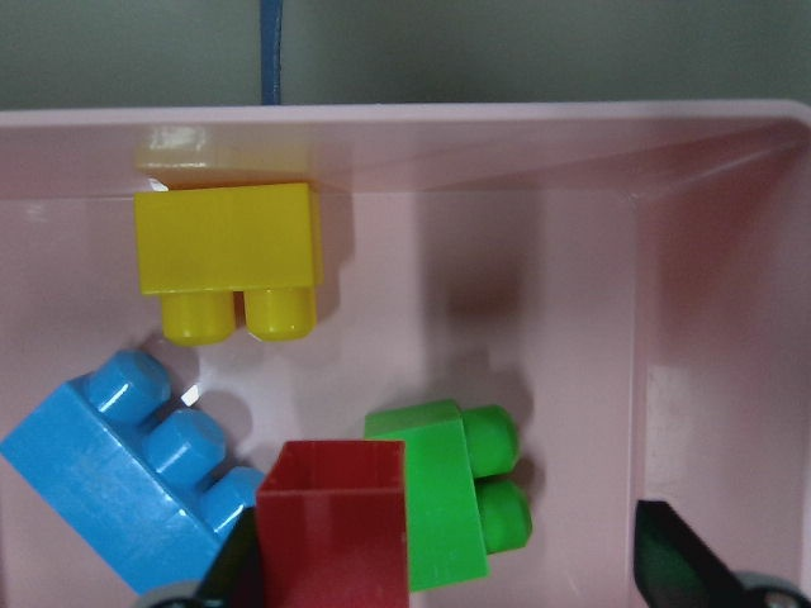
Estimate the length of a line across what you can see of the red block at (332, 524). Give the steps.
True size ≈ 3.2 cm
Edges: (257, 524), (404, 524)
Size in the image = 404 - 257 = 147 px
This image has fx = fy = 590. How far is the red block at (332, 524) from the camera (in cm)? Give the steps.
Distance = focal length · true size / size in the image = 590 · 3.2 / 147 = 12.8 cm
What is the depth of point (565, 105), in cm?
14.2
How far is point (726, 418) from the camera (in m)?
0.192
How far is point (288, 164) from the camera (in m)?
0.190
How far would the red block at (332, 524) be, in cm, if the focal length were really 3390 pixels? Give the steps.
Distance = focal length · true size / size in the image = 3390 · 3.2 / 147 = 73.8 cm
